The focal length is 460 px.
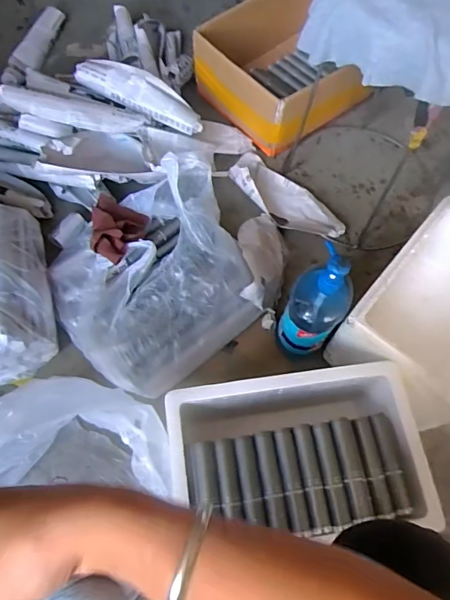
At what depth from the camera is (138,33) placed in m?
1.05

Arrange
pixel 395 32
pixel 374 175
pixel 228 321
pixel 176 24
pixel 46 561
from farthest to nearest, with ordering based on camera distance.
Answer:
1. pixel 176 24
2. pixel 374 175
3. pixel 228 321
4. pixel 395 32
5. pixel 46 561

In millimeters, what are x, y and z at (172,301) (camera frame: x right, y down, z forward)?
(-87, 3, 764)

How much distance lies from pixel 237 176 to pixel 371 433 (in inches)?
22.30

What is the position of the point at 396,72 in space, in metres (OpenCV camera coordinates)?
(0.228, -0.302, 0.610)

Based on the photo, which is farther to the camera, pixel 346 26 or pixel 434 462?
pixel 434 462

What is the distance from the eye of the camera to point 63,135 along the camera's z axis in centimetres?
88.5

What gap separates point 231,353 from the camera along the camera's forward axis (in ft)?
2.70

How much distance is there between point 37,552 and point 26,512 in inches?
0.80

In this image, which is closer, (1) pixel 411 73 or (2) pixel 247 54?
(1) pixel 411 73

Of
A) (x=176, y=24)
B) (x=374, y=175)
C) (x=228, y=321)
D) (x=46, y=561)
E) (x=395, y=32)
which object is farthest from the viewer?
(x=176, y=24)

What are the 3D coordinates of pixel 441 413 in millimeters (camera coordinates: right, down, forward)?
(310, 163, 659)

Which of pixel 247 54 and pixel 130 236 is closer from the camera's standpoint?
pixel 130 236

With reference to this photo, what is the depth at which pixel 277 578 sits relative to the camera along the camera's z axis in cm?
22.8

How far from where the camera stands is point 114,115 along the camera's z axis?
927mm

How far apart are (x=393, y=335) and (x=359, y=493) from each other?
37.6 centimetres

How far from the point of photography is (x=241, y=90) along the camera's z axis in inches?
36.94

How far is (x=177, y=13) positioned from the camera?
121.7 cm

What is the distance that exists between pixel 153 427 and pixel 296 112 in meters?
0.66

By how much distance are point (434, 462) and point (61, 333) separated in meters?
0.67

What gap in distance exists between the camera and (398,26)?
1.902 feet

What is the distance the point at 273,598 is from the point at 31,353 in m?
0.62

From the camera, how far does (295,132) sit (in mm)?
946
